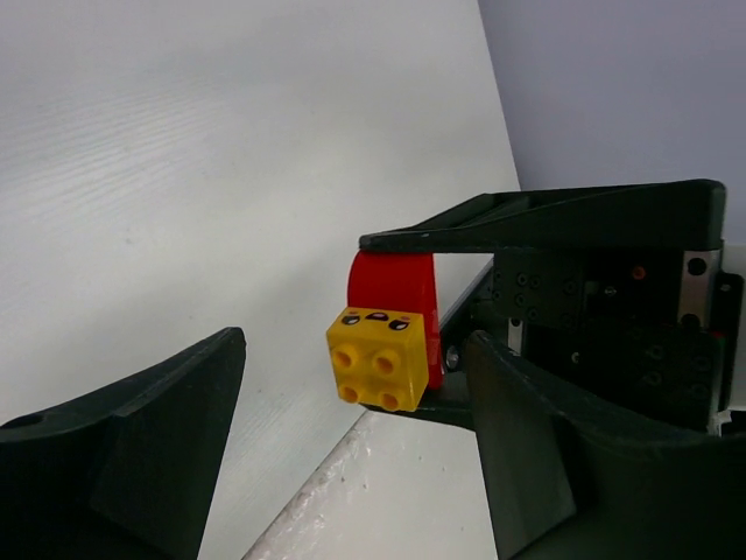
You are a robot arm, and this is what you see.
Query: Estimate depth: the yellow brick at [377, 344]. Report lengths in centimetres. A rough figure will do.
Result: 16
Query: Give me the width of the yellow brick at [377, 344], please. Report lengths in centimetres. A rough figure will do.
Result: 4
